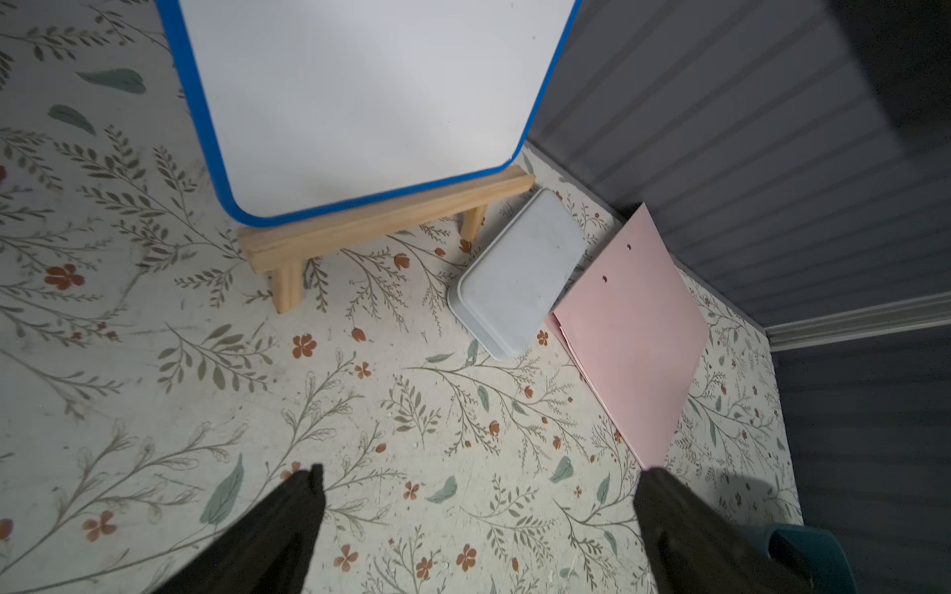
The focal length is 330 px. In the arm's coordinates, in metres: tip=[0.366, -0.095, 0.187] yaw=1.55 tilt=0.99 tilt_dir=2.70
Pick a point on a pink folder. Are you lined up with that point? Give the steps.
Pink folder: at (629, 324)
Spot straight below the gripper: (344, 463)
Error right in the image ≈ 0.333 m
Error up in the image ≈ 0.147 m
Image right, in the arm's axes = (cos(yaw), sin(yaw)) = (cos(1.55), sin(1.55)) = (0.021, 1.000)
Image up, in the arm's axes = (-sin(yaw), cos(yaw)) = (-1.000, 0.021)
Move = error right × image right + error up × image up = 0.333 × (0.021, 1.000) + 0.147 × (-1.000, 0.021) = (-0.140, 0.336) m
New position = tip + move = (0.366, -0.095) + (-0.140, 0.336) = (0.226, 0.241) m
Distance to move = √((-0.140)² + 0.336²) = 0.364 m
Lined up (within 0.02 m)? 0.364 ≥ 0.02, so no
